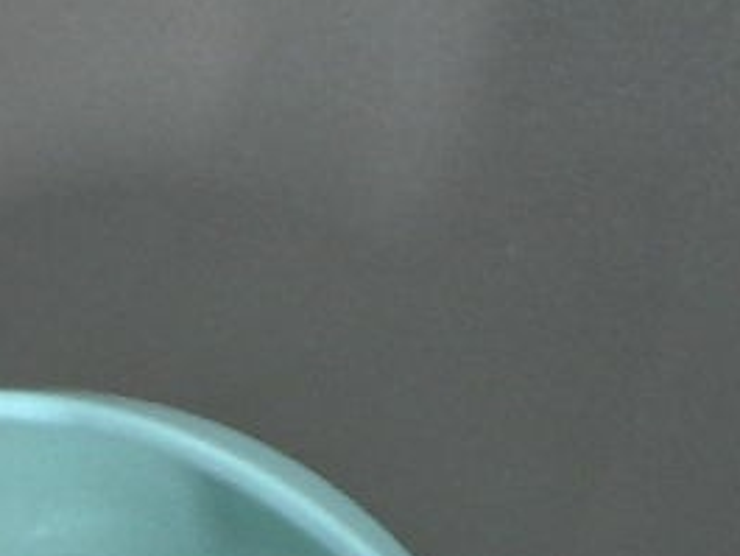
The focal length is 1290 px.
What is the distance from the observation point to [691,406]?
191mm

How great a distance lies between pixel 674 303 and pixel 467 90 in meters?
0.044

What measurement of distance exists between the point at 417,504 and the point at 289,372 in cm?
2.8

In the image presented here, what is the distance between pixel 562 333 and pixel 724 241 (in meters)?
0.028

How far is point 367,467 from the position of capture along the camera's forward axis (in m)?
0.201

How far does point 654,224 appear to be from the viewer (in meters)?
0.189

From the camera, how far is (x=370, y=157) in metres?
0.195

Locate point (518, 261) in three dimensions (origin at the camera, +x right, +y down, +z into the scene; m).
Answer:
(0.022, -0.003, 0.193)

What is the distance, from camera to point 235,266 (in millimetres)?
200

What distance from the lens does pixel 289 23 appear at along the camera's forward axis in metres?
0.195

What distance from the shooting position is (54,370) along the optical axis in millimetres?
207

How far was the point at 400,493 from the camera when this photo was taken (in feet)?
0.656

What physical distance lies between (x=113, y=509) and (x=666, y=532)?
81mm

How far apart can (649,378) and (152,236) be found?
7.9 cm

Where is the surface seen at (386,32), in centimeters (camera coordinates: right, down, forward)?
(0.2, -3.7, 19.3)

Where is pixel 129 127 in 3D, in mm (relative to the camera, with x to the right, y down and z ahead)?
(-37, -23, 201)

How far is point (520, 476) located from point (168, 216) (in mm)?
67

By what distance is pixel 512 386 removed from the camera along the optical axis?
19.5 centimetres
